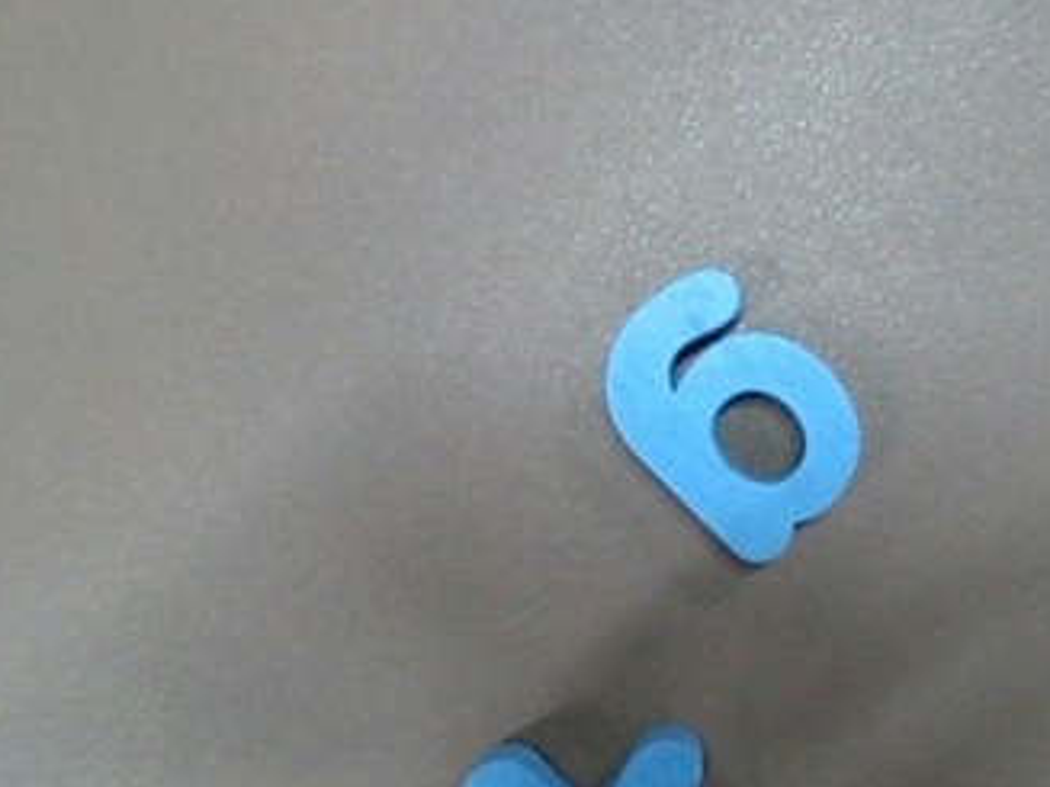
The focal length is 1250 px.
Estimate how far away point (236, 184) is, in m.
0.157
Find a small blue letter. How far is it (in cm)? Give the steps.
Location: (666, 415)
Edges: (634, 315), (827, 508)
Apparent size = sqrt((827 - 634)**2 + (508 - 315)**2) = 273 px
Actual size ~ 3.2 cm
Depth = focal length * actual size / apparent size = 1250 * 3.2 / 273 = 14.7 cm
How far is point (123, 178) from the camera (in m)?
0.157
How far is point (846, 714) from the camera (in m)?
0.155
